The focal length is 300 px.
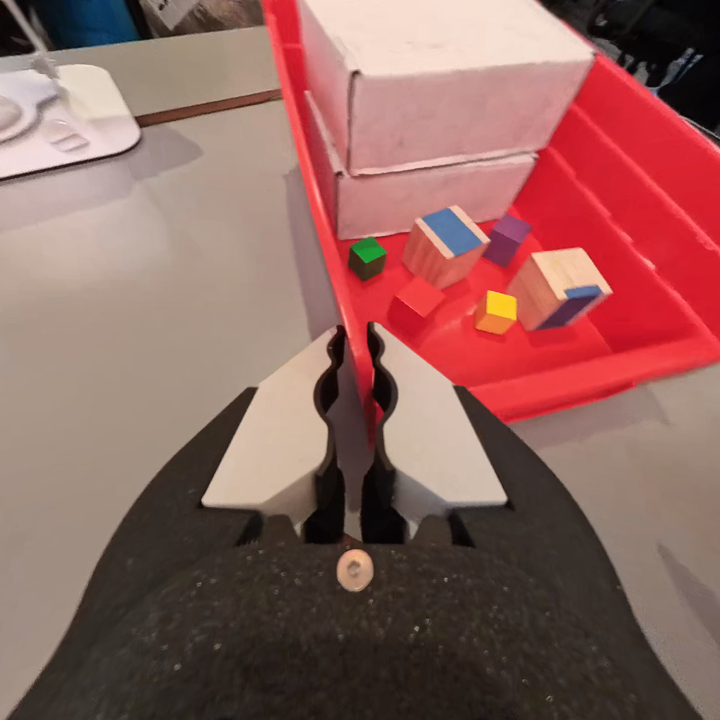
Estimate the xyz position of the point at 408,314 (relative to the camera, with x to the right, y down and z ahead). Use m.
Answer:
(0.032, -0.030, 0.199)

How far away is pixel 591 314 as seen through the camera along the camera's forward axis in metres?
0.23

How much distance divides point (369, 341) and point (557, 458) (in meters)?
0.15

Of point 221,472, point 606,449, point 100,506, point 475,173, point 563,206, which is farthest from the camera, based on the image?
point 563,206

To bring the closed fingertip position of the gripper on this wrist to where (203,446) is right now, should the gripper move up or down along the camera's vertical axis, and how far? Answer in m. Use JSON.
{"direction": "down", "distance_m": 0.036}

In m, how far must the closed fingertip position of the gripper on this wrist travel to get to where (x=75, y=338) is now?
0.18

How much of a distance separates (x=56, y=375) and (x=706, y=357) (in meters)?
0.37

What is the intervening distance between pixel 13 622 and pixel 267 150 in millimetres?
364

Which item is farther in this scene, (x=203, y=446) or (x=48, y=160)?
(x=48, y=160)

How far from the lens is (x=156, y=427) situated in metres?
0.17

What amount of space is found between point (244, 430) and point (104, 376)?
0.16 meters

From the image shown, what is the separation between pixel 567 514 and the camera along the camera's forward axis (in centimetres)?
6.2

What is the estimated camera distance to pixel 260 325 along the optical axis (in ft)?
0.68

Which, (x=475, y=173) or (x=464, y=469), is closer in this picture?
(x=464, y=469)

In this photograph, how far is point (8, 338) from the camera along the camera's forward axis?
188mm

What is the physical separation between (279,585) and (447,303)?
20.9 cm

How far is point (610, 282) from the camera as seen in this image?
214 mm

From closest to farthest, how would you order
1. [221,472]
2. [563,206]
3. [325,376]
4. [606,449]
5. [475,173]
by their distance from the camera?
[221,472] < [325,376] < [606,449] < [475,173] < [563,206]

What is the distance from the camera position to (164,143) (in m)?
0.28

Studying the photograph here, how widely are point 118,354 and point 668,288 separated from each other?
34.2 centimetres

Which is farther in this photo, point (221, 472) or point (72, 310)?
point (72, 310)

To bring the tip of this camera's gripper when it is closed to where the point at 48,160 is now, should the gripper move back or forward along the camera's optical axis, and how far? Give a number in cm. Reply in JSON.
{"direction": "forward", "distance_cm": 10.2}

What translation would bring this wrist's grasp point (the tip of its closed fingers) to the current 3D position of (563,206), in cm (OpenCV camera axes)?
(16.0, -10.6, 8.5)

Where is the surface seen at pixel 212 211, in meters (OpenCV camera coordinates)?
(-0.123, -0.124, 0.252)

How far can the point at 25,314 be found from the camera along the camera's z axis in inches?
7.71

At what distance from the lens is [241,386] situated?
0.19m

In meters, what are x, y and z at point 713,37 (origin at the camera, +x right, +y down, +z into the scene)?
(1.321, -1.203, 1.128)
